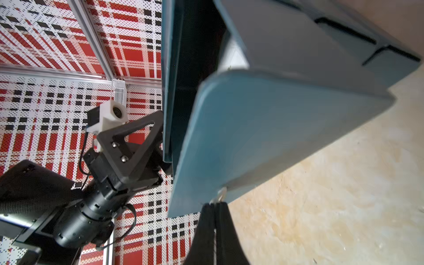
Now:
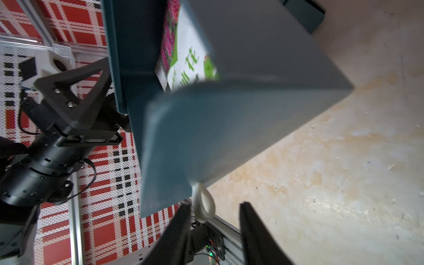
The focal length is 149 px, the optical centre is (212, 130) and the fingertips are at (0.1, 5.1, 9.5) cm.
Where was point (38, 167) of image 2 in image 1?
[89, 212]
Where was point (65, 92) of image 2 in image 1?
[120, 145]
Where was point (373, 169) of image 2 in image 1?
out of view
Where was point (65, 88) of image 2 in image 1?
[120, 141]
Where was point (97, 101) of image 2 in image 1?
[147, 154]
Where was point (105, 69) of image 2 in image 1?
[157, 121]
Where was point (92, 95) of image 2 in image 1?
[143, 148]
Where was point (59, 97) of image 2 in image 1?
[115, 151]
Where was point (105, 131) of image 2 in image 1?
[149, 179]
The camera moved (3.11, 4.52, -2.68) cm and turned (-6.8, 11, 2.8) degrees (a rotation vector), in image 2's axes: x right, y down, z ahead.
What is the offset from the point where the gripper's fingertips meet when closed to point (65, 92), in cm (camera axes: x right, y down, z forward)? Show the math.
Same point in image 1: (120, 145)
Lens distortion: small
Corrected for the turn = (120, 145) rotated by (6.8, -11, -2.8) degrees = (76, 134)
Disparity in y = 134 - 92 = 42 px
Pixels from centre = 134 - 130 = 4 px
Depth = (focal length * move down - pixels from centre * move ahead) / disparity = (149 * 4.52 - 4 * (-2.68)) / 42 = (673.48 - (-10.72)) / 42 = 684.2 / 42 = 16.3 cm
Right of the camera ~ -16.3 cm
Down from the camera ~ -3.9 cm
From the fingertips = (right, down, depth) - fingertips = (-16.3, -3.9, 16.3) - (0.1, 5.1, 9.5) = (-16.4, -9.0, 6.8) cm
If I closed now, would that point be between the fingertips? no
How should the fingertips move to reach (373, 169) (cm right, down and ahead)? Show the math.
Same point in image 1: out of view, so can't triangulate
Depth by eye ~ 15.7 cm
Right of the camera ~ 17.0 cm
Down from the camera ~ 3.9 cm
From the fingertips = (right, down, depth) - fingertips = (17.0, 3.9, 15.7) - (0.1, 5.1, 9.5) = (16.9, -1.2, 6.2) cm
If I closed now, would that point be between the fingertips? no
